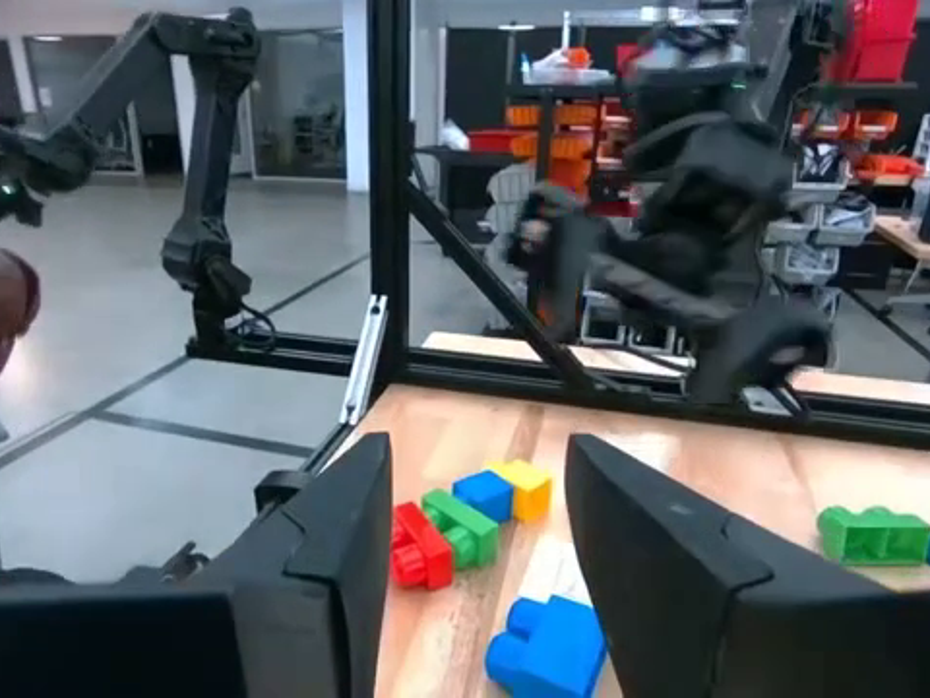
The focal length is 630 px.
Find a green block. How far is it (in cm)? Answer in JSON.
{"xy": [878, 536], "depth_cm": 44.9}
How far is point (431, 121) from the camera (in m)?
4.358
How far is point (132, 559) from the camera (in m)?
1.619
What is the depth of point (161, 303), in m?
3.613
